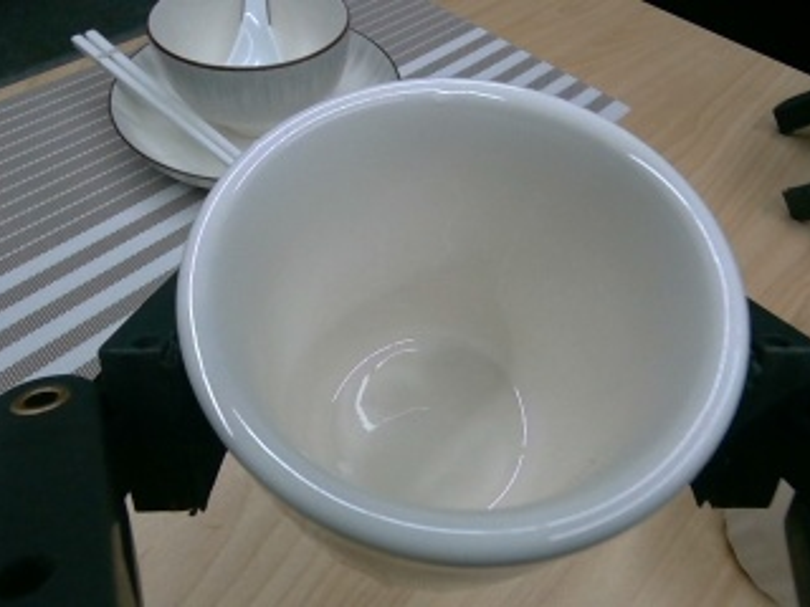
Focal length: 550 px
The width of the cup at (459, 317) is 7.8 centimeters.
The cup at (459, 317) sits 12.9 centimeters from the camera.
